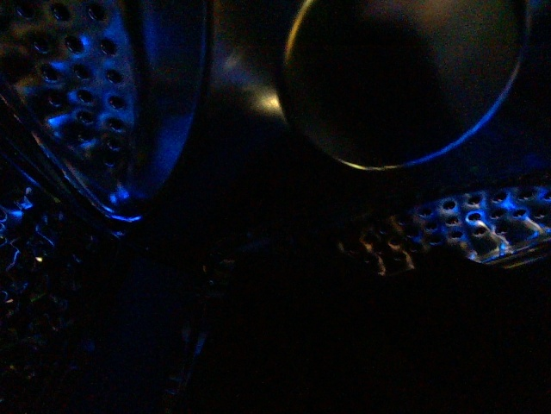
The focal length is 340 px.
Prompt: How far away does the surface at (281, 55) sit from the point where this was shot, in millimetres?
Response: The camera is 166 millimetres from the surface at (281, 55).

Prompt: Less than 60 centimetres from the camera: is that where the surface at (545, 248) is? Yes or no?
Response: Yes

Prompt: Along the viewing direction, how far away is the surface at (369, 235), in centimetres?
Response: I'd say 30.0 centimetres.

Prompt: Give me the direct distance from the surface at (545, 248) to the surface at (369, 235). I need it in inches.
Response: Looks like 5.7 inches.

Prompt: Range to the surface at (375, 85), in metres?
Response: Maybe 0.176 metres.

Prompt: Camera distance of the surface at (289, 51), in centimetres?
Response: Close to 16.4 centimetres.

